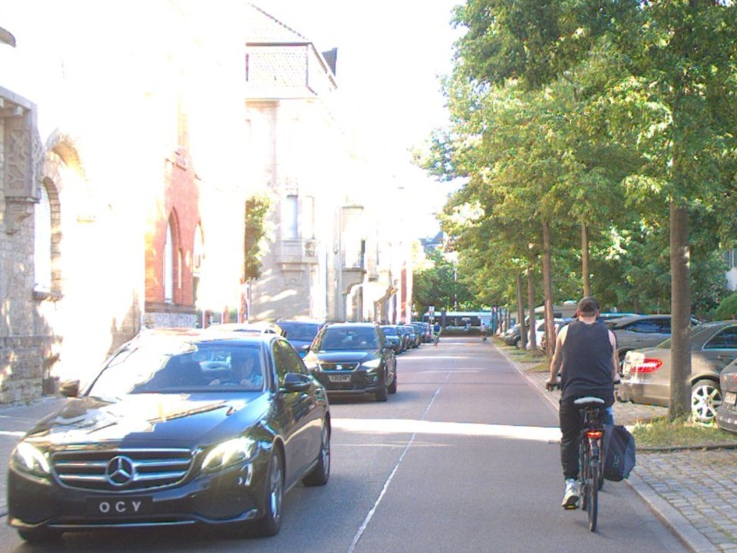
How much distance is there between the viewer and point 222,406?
9.31m

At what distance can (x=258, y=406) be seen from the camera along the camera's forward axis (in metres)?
9.45

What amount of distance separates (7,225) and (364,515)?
1343 centimetres

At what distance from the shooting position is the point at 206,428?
28.7 ft

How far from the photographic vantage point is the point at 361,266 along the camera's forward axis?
80.6 meters

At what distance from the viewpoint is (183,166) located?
109ft

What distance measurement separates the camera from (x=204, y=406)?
9.21 m

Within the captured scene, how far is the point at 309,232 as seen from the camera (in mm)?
59867

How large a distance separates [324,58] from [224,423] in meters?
65.8

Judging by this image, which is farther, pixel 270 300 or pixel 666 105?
pixel 270 300

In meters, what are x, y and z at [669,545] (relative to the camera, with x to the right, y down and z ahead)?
(2.12, 1.82, 8.39)

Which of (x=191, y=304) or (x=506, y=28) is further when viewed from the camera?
(x=191, y=304)

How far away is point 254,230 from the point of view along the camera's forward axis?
4795cm

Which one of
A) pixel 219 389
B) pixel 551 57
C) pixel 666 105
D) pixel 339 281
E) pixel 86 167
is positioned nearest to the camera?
pixel 219 389

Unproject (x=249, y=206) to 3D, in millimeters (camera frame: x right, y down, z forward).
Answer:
(-4718, -2669, 49296)

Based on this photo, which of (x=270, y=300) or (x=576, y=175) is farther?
(x=270, y=300)

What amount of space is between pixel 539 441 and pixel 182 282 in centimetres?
1811

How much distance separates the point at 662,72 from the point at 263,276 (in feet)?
153

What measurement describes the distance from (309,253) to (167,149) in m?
27.9

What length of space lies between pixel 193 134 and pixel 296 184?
2541cm

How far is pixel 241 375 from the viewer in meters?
11.0

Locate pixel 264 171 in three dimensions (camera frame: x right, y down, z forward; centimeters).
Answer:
(-502, -483, 5994)

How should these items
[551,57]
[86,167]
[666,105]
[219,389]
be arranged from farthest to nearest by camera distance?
[86,167], [551,57], [666,105], [219,389]
